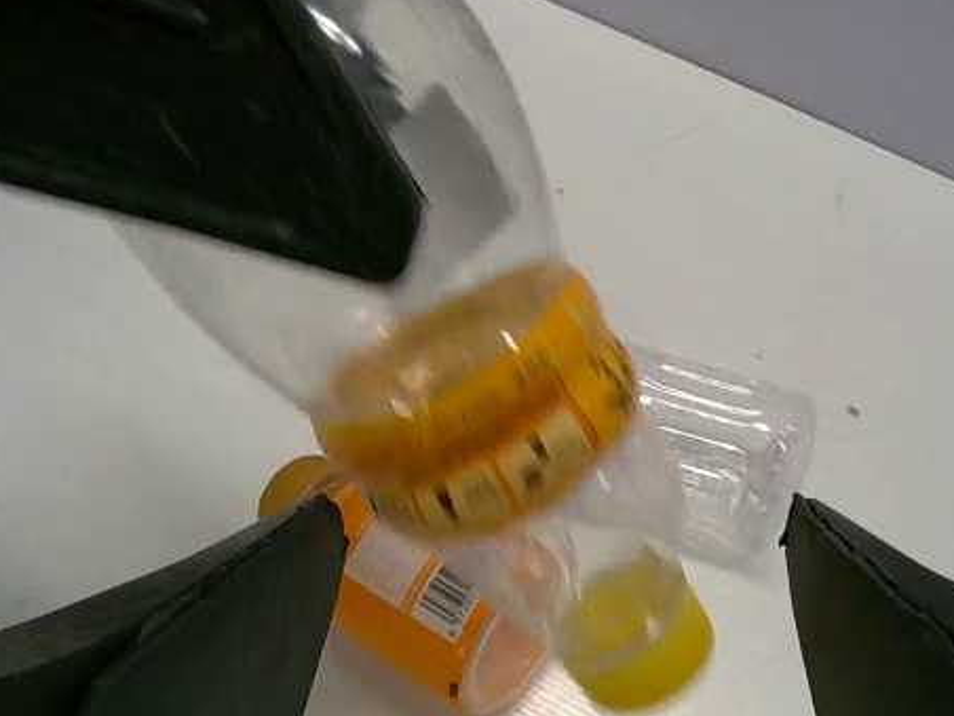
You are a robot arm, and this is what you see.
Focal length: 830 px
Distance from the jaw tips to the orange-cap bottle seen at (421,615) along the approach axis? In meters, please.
Still 0.040 meters.
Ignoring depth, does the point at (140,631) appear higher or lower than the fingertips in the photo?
The point at (140,631) is lower in the photo.
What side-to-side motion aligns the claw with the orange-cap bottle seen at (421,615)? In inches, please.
That's 2.0 inches left.
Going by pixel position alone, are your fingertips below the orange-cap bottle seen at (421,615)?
No.
